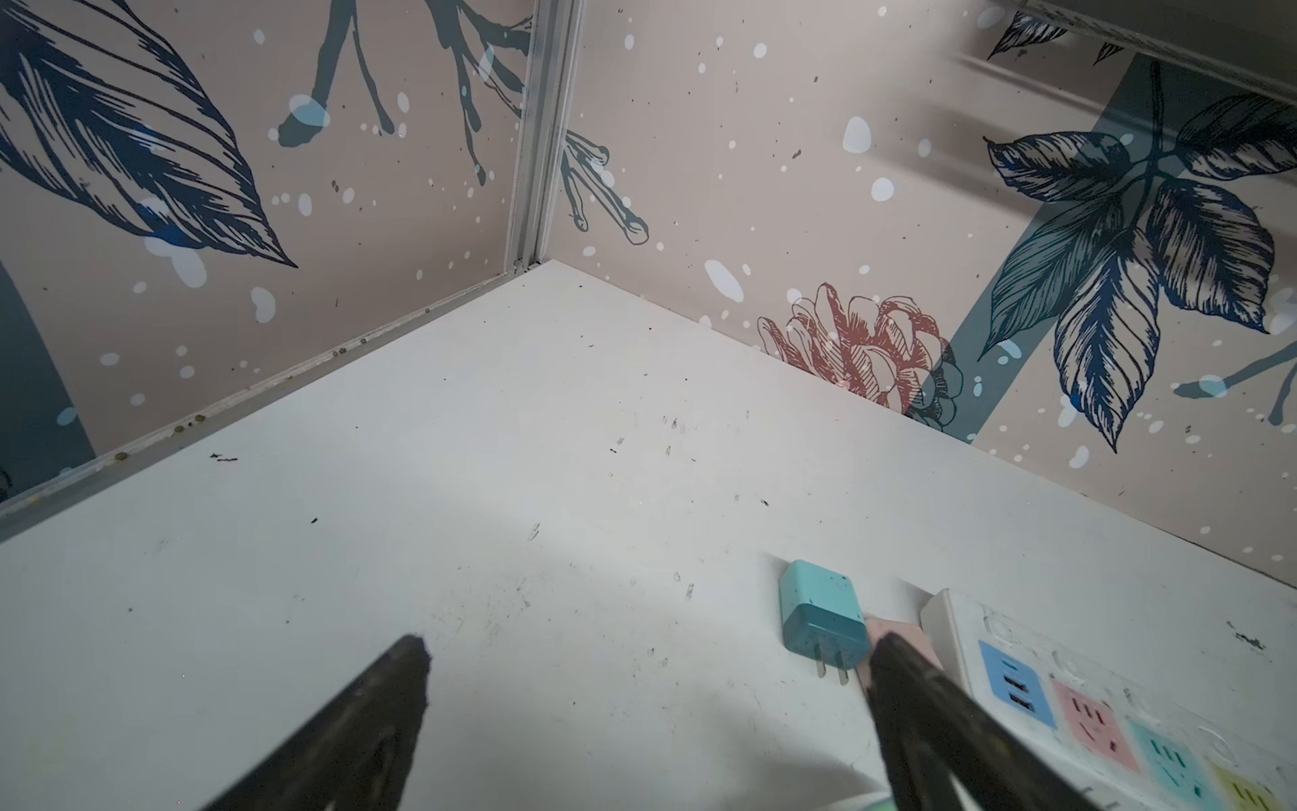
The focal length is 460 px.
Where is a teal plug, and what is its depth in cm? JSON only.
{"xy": [826, 634], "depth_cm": 25.1}
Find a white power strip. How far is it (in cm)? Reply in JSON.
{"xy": [1141, 755], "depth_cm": 24.0}
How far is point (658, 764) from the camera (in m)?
0.200
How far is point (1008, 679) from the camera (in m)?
0.254
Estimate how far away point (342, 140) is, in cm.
35.0
